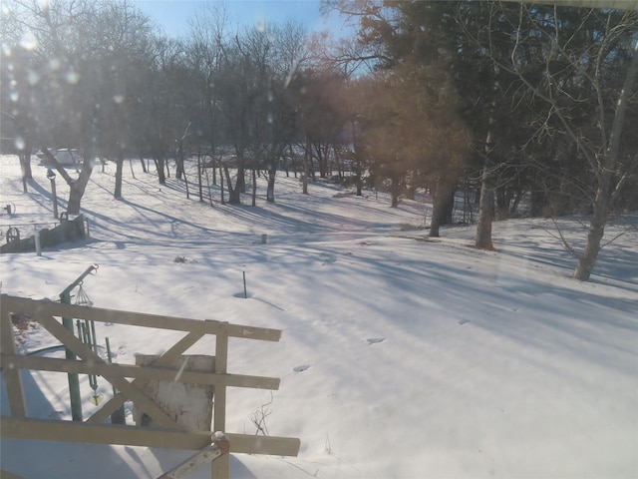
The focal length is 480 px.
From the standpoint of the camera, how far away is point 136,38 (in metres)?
21.0

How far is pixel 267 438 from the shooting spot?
2.86 metres

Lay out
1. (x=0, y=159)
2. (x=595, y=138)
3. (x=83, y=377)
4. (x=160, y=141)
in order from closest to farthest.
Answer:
1. (x=83, y=377)
2. (x=595, y=138)
3. (x=160, y=141)
4. (x=0, y=159)

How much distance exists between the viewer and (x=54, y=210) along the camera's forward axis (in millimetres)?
21859

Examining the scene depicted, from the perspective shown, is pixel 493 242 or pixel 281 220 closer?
pixel 493 242

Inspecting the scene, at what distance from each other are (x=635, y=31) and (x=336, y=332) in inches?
287

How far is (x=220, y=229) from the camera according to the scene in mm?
21938

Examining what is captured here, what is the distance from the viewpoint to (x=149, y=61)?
76.5ft

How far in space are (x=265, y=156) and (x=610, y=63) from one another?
21.9 m

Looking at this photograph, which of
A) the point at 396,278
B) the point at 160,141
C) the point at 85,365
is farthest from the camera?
the point at 160,141

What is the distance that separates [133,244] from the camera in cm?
1585

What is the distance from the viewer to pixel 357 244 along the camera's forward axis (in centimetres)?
1202

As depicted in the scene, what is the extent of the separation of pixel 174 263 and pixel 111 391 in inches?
208

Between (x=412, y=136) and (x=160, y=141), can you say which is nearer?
(x=412, y=136)

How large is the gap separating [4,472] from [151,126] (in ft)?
98.3

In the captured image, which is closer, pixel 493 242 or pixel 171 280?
pixel 171 280

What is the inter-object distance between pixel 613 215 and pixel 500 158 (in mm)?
2872

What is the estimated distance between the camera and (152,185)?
34469 millimetres

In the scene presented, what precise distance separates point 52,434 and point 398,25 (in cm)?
1207

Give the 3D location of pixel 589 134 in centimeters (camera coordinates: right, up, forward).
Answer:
(620, 241, 1097)

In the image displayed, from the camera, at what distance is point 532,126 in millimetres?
9797

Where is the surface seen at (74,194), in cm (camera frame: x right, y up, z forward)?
(-1082, 201, 2117)

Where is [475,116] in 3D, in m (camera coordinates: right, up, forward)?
(3.49, 2.75, 10.71)
